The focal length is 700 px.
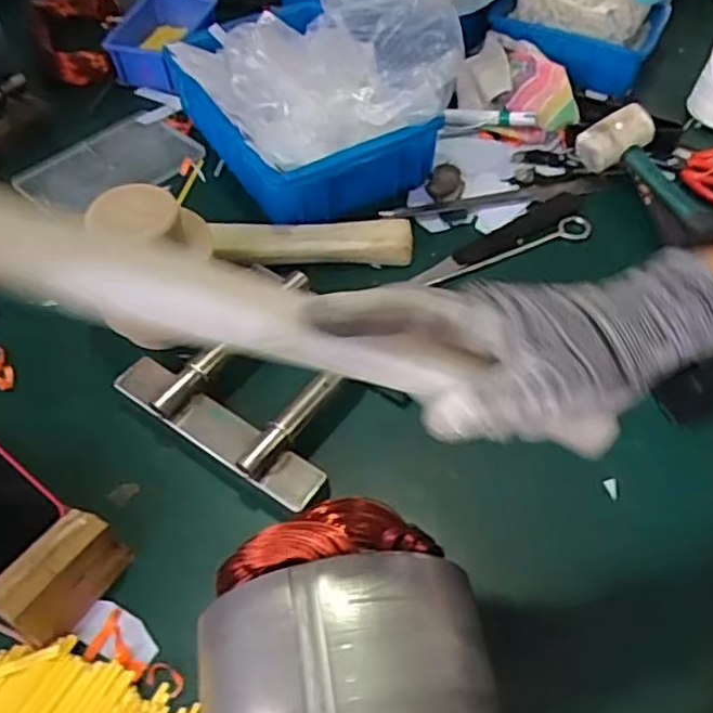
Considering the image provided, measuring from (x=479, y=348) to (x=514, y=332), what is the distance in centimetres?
1.5

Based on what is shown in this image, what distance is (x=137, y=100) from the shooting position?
2.710ft

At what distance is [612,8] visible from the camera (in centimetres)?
80.6

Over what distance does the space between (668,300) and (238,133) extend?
1.553ft

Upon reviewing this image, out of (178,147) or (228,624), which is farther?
(178,147)

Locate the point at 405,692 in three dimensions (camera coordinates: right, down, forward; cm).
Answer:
(2.2, 15.1, 31.0)

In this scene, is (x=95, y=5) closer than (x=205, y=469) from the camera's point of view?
No

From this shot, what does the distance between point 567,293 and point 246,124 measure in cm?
44.3

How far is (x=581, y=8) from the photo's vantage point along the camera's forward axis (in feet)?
2.668

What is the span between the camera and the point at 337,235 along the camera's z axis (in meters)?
0.667

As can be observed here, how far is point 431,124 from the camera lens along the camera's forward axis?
0.690 meters

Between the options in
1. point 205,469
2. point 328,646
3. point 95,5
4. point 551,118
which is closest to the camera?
point 328,646

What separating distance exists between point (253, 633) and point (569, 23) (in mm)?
766

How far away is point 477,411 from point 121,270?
5.60 inches

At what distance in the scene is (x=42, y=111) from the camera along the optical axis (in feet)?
2.610

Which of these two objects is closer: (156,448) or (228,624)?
(228,624)

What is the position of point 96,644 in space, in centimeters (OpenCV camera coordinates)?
(-17.4, 19.3, 46.6)

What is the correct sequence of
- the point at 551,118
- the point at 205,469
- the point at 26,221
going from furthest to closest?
the point at 551,118
the point at 205,469
the point at 26,221

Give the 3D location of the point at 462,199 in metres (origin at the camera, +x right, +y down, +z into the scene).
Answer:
(0.110, -0.163, 0.730)

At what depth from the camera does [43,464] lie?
1.750ft

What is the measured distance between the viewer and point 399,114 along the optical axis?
0.662m

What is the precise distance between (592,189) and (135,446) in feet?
1.737

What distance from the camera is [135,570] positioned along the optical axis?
0.502m
